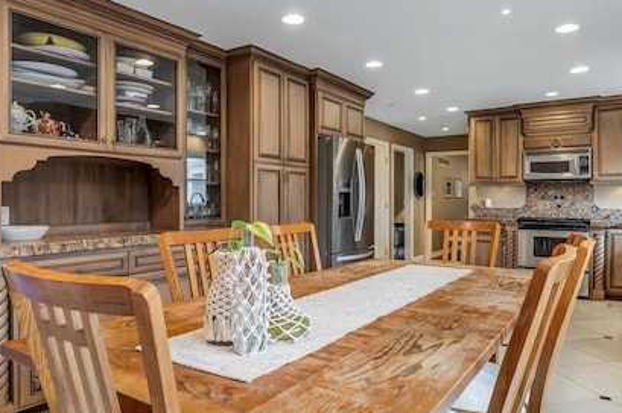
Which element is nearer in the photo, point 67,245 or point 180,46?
point 67,245

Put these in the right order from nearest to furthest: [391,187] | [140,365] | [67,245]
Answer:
1. [140,365]
2. [67,245]
3. [391,187]

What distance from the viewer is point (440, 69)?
13.5 feet

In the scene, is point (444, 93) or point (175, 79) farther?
point (444, 93)

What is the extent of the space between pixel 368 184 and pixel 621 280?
2.96 m

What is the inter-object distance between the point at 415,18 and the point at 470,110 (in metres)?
3.30

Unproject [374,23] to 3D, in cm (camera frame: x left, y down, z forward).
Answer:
(-43, -123, 305)

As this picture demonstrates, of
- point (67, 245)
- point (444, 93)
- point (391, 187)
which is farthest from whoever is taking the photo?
point (391, 187)

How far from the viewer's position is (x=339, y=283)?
6.63 feet

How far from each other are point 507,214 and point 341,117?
2.90 metres

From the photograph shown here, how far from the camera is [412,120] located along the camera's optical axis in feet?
22.7

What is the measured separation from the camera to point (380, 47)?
3548mm

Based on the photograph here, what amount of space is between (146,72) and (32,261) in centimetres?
143

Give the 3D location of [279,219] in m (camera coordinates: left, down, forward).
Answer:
(0.26, 0.10, 3.88)

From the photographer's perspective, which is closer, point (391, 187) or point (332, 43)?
point (332, 43)

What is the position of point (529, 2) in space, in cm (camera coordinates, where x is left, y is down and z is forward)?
(-130, -122, 268)

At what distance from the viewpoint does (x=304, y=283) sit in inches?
80.2

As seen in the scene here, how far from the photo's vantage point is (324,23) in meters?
3.04

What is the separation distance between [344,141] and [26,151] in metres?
2.68

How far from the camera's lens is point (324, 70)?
417 centimetres

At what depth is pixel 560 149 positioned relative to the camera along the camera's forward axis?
5.43 m

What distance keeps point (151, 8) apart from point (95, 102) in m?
0.68

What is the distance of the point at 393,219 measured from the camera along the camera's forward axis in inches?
293
